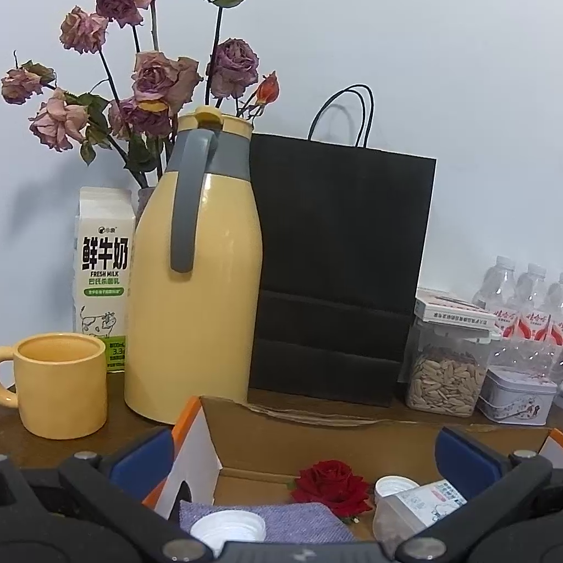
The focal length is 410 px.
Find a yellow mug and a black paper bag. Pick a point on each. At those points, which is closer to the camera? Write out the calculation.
Yellow mug: at (58, 385), depth ≈ 31.0 cm
Black paper bag: at (341, 275), depth ≈ 50.7 cm
Compare the depths: 31.0 < 50.7
Closer to the camera: yellow mug
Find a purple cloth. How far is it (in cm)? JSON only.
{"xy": [303, 517], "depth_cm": 23.7}
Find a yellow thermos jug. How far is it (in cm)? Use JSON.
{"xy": [193, 303], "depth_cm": 36.7}
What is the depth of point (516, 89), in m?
0.533
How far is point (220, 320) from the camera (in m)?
0.384
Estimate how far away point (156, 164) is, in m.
0.480
